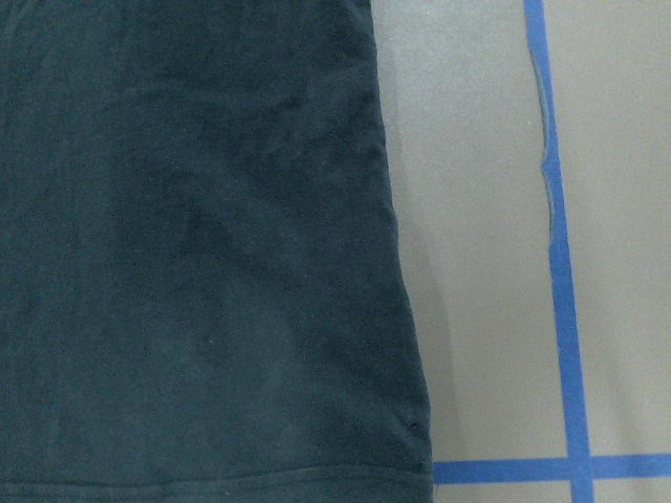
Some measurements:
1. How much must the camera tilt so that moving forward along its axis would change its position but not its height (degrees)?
Roughly 81 deg.
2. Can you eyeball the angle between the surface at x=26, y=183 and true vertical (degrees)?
Roughly 89 deg.
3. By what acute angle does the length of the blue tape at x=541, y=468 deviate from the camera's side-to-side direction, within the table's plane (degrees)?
Roughly 3 deg.
